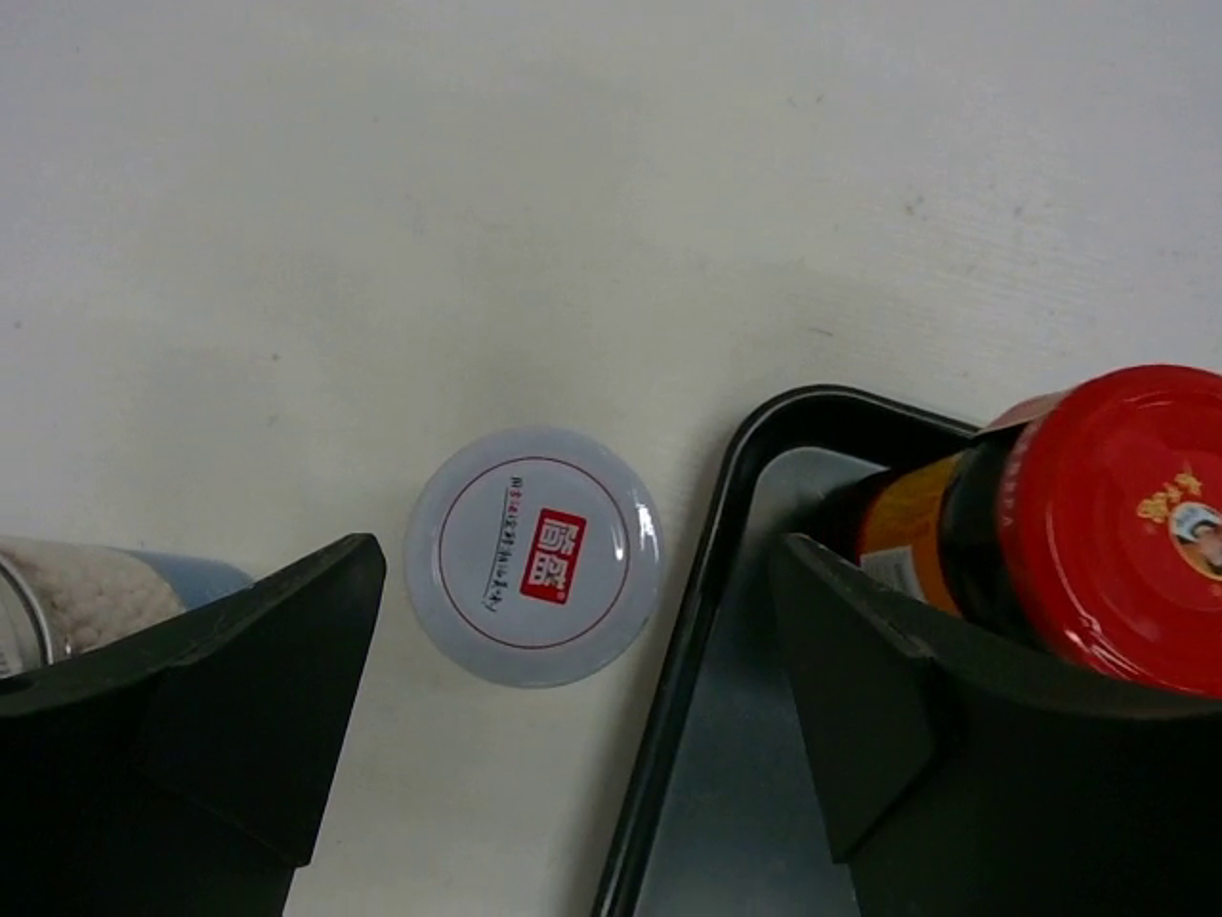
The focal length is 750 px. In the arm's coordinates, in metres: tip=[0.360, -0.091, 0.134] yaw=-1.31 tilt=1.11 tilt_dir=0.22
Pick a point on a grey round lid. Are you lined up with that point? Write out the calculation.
Grey round lid: at (531, 554)
Where the gripper would land if it went straight down: (569, 564)
Gap right in the image: about -0.009 m
Gap up in the image: about 0.002 m
Image right, in the arm's axes = (cos(yaw), sin(yaw)) = (cos(-1.31), sin(-1.31)) = (0.258, -0.966)
Image up, in the arm's axes = (-sin(yaw), cos(yaw)) = (0.966, 0.258)
Move = gap right * image right + gap up * image up = -0.009 * (0.258, -0.966) + 0.002 * (0.966, 0.258) = (0.000, 0.009) m
Target = tip + move = (0.360, -0.091) + (0.000, 0.009) = (0.360, -0.082) m
Distance to move = sqrt(0.000^2 + 0.009^2) = 0.009 m
Lined up (within 0.02 m)? 0.009 < 0.02, so yes
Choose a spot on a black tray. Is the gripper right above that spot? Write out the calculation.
Black tray: at (718, 831)
Where the gripper would land if it went straight down: (569, 564)
Gap right in the image: about 0.055 m
Gap up in the image: about -0.082 m
Image right, in the arm's axes = (cos(yaw), sin(yaw)) = (cos(-1.31), sin(-1.31)) = (0.258, -0.966)
Image up, in the arm's axes = (-sin(yaw), cos(yaw)) = (0.966, 0.258)
Move = gap right * image right + gap up * image up = 0.055 * (0.258, -0.966) + (-0.082) * (0.966, 0.258) = (-0.065, -0.074) m
Target = tip + move = (0.360, -0.091) + (-0.065, -0.074) = (0.295, -0.165) m
Distance to move = sqrt((-0.065)^2 + (-0.074)^2) = 0.098 m
Lined up (within 0.02 m)? 0.098 >= 0.02, so no
